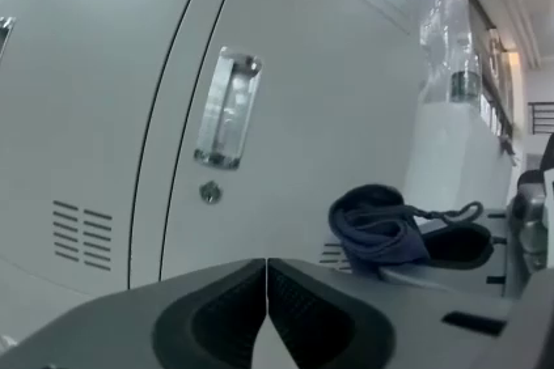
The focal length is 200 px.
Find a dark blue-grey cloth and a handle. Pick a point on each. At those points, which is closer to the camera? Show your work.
Dark blue-grey cloth: at (372, 221), depth ≈ 14.1 cm
Handle: at (232, 89), depth ≈ 17.4 cm
Compare the depths: 14.1 < 17.4
Closer to the camera: dark blue-grey cloth
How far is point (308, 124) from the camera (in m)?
0.20
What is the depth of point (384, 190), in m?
0.14
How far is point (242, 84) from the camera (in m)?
0.18
